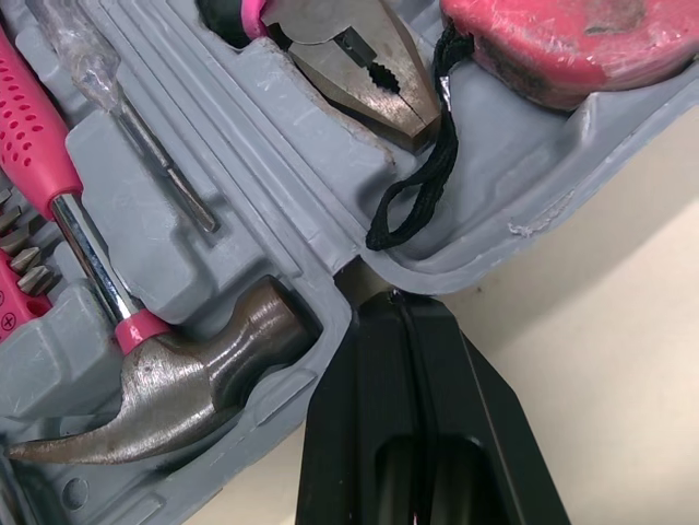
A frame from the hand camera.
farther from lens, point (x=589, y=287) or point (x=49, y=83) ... Point (x=49, y=83)
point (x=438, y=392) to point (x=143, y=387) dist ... 7.3 cm
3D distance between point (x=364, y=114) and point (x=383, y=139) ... 0.8 cm
